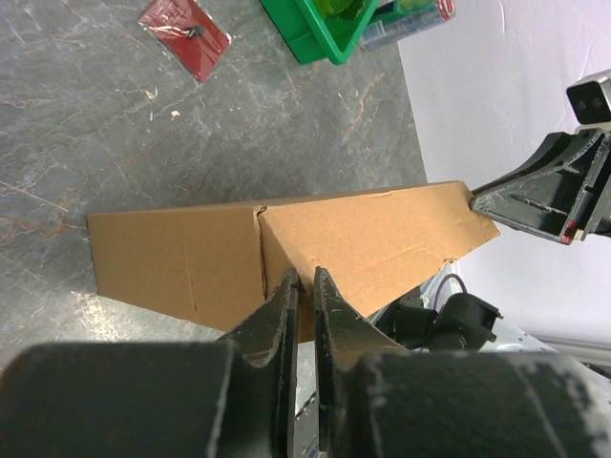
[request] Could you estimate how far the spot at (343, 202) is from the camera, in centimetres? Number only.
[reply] 19
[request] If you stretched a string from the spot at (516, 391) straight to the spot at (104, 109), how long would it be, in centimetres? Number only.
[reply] 32
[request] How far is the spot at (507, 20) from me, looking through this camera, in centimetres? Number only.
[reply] 60
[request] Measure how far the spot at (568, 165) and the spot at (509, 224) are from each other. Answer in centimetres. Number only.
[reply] 7
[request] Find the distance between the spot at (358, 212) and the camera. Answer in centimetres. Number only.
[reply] 20
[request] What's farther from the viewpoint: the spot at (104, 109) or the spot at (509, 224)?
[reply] spot at (509, 224)
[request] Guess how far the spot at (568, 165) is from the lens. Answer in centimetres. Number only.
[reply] 32
